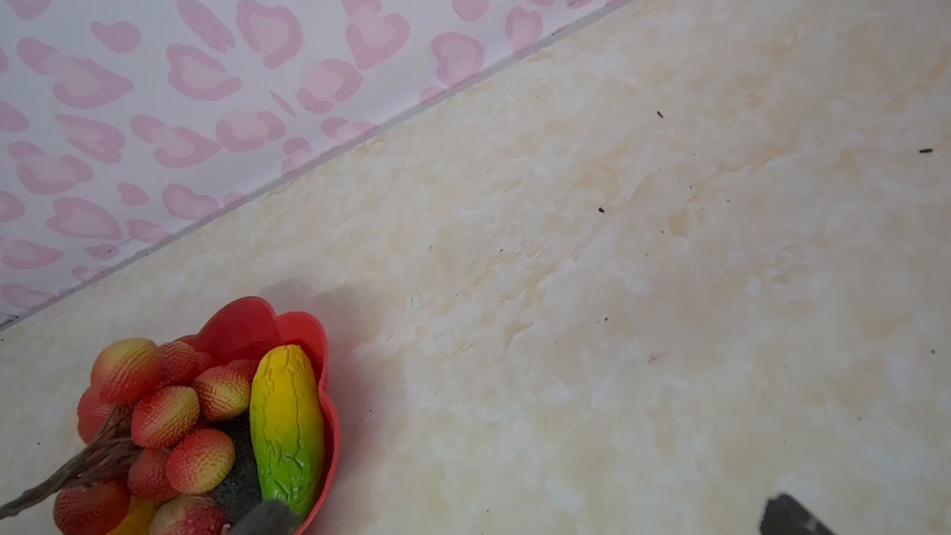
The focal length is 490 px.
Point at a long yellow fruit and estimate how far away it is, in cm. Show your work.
Pixel: (284, 414)
Opposite edges: (278, 347), (296, 515)
Size in pixels = √((296 - 278)² + (515 - 347)²) = 169 px
Actual size ≈ 11.8 cm
Depth = focal length × actual size / size in pixels = 490 × 11.8 / 169 = 34.2 cm
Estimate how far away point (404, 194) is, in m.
0.48
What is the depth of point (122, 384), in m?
0.33
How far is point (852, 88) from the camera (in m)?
0.35
